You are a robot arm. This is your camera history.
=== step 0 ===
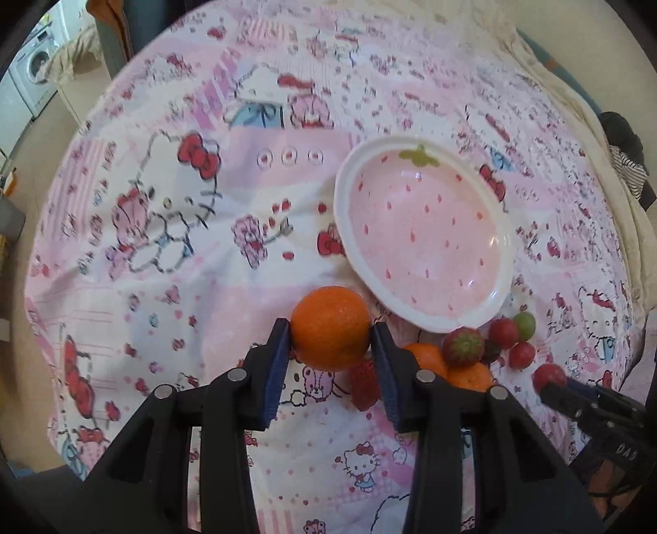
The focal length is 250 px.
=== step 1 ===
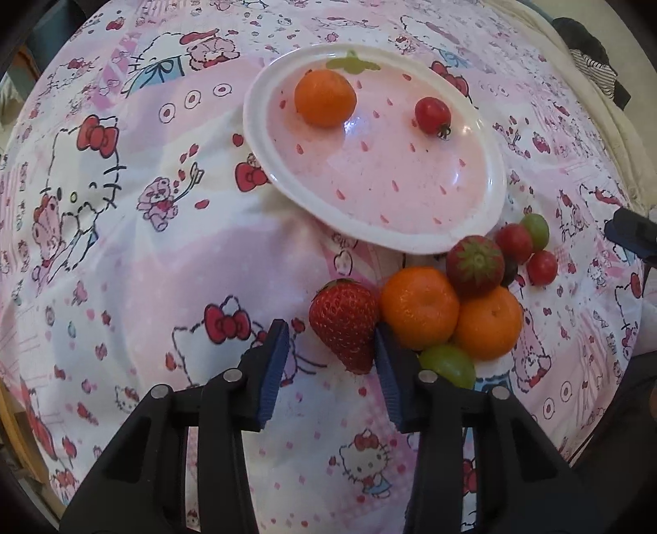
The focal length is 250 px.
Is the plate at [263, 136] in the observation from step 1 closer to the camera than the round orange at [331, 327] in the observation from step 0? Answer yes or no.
No.
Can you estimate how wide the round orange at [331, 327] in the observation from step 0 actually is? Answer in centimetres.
Approx. 3.6 cm.
